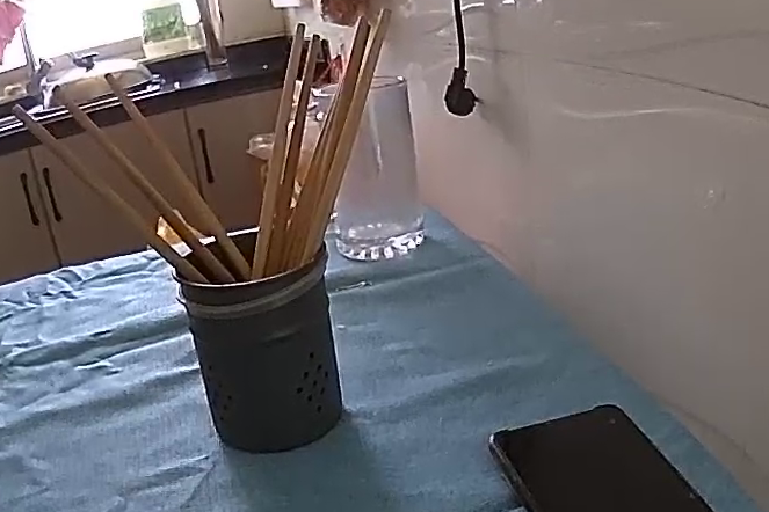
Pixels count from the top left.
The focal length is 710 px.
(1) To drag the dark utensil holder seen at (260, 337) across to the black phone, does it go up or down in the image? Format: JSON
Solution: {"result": "down"}
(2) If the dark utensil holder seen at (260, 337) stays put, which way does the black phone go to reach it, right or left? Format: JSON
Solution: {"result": "left"}
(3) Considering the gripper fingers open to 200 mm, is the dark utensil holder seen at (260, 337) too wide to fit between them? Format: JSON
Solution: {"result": false}
